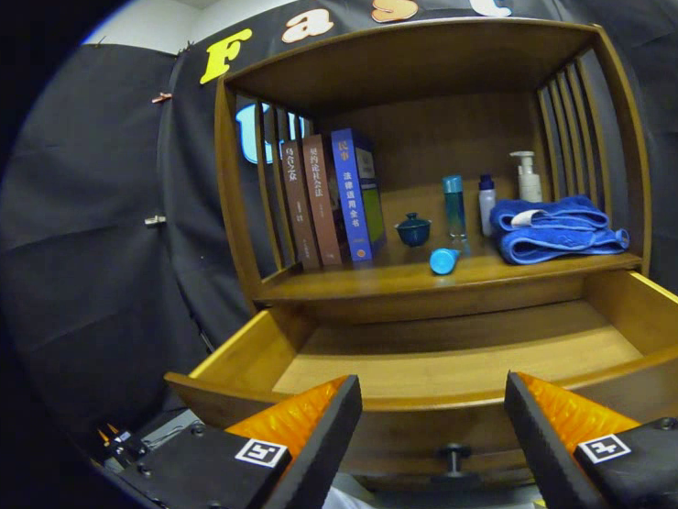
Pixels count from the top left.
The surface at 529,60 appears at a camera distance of 33 cm.
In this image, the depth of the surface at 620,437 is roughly 4 cm.
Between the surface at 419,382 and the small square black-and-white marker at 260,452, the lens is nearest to the small square black-and-white marker at 260,452.
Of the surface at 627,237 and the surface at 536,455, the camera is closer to the surface at 536,455.
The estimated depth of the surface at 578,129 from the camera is 34 cm.
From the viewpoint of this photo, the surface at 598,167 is 30 cm away.
